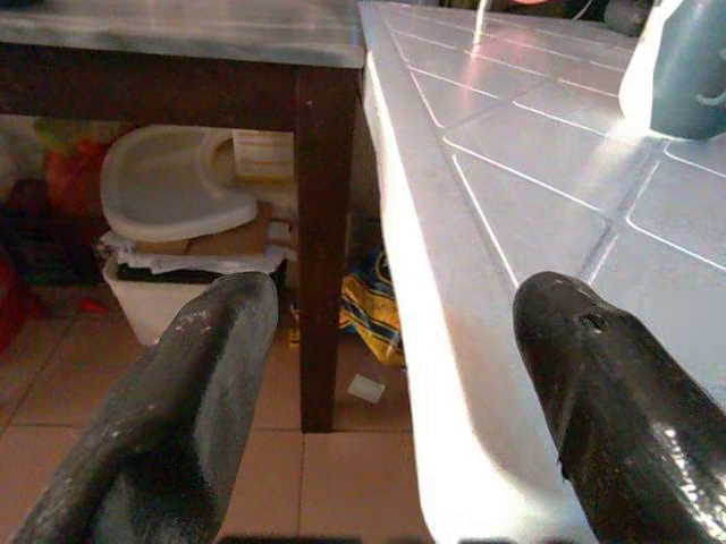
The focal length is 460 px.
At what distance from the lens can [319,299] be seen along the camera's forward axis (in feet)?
2.111

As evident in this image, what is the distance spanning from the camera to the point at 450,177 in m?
0.226

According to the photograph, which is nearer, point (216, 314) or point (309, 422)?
point (216, 314)

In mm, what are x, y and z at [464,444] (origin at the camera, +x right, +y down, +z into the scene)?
(24, 43, 112)

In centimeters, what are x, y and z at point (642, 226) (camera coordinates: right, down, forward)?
(12.4, -1.9, 20.5)

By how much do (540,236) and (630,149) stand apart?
14.4 cm

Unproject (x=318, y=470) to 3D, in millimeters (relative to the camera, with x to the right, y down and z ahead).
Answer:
(-86, 358, 811)

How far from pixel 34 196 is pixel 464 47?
95.6 centimetres

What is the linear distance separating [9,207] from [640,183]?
1.149 meters

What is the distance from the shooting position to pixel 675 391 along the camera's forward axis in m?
0.061

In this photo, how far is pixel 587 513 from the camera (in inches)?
2.84

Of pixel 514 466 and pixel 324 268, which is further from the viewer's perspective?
pixel 324 268

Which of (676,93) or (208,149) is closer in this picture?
(676,93)

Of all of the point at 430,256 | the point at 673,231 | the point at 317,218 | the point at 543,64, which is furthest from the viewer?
the point at 317,218

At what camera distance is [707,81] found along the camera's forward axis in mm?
268

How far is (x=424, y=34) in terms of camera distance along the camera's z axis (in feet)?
1.648

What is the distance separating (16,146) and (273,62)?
2.740 feet

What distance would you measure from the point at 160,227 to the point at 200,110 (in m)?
0.444

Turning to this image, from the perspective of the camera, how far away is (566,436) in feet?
0.253

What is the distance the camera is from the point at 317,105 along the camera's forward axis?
0.457 meters

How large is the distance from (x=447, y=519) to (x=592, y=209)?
0.511ft

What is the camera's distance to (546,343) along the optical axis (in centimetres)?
8.5

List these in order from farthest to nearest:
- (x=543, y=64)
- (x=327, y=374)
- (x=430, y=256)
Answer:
(x=327, y=374) → (x=543, y=64) → (x=430, y=256)
